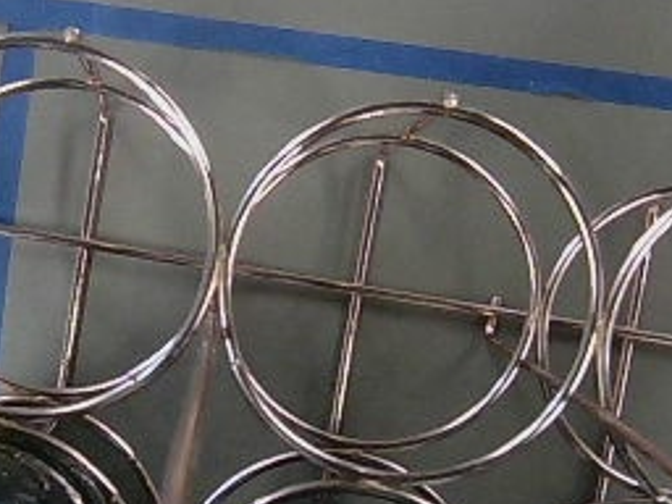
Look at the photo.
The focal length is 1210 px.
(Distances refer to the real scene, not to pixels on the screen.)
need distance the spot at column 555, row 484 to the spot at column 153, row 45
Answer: about 19.0 cm
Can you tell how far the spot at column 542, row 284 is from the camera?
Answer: about 39.3 cm
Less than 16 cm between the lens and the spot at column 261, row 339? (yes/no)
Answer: no
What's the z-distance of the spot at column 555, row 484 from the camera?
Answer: about 39.3 cm
